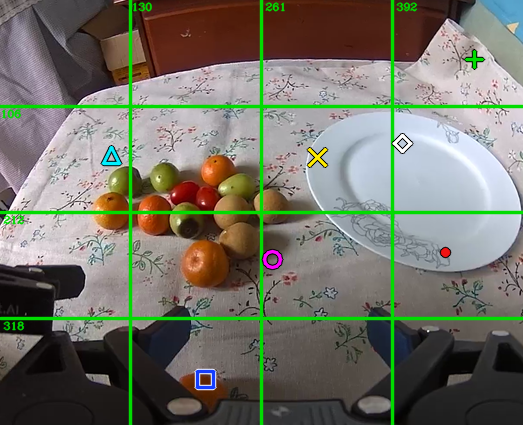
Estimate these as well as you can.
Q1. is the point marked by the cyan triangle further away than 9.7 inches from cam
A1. Yes

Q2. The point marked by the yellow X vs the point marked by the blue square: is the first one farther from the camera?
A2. Yes

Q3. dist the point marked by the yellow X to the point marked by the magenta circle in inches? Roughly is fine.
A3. 4

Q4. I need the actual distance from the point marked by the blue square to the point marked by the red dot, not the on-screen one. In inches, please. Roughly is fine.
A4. 7

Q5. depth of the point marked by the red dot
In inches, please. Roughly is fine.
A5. 8

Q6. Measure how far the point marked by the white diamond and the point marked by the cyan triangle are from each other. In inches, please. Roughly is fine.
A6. 13

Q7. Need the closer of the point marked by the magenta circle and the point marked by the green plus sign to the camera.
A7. point marked by the magenta circle

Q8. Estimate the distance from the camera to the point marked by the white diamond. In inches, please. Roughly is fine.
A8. 12

